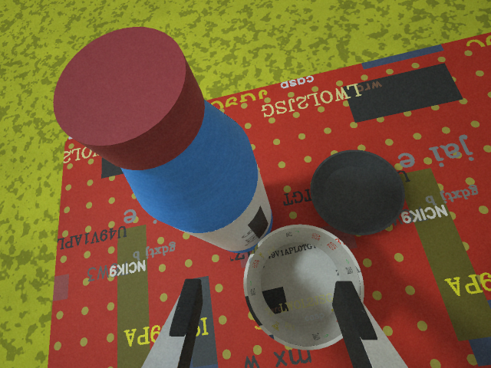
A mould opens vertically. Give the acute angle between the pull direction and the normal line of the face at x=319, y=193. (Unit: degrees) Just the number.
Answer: 43
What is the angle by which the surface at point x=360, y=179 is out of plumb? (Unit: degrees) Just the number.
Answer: 90
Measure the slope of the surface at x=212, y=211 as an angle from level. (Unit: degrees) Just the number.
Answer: 71
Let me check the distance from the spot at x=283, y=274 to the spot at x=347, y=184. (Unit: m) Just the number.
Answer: 0.07
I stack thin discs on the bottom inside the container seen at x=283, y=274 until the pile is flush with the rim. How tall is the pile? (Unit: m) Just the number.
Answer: 0.04
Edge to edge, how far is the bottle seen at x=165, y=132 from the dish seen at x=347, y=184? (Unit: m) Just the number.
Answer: 0.03
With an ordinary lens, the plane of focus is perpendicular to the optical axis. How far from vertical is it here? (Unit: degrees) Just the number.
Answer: 69
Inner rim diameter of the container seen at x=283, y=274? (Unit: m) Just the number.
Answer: 0.05
